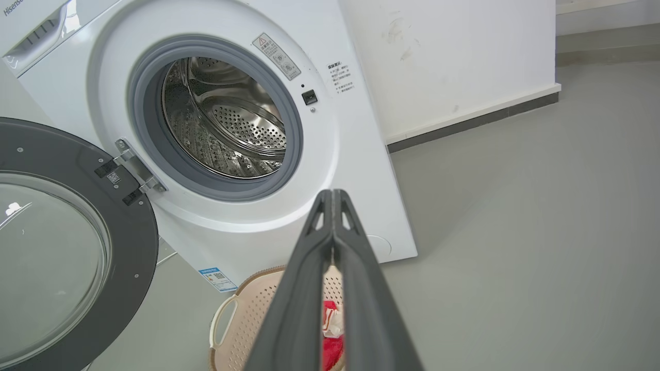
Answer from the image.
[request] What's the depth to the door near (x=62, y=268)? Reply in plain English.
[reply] Roughly 427 mm.
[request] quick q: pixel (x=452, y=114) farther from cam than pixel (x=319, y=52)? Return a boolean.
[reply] true
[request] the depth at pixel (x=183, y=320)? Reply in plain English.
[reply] 811 mm, roughly.
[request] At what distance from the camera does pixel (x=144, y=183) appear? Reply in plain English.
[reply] About 553 mm.
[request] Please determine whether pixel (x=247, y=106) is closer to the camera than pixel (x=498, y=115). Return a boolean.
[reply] true
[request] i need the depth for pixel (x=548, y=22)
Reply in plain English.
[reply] 819 mm.
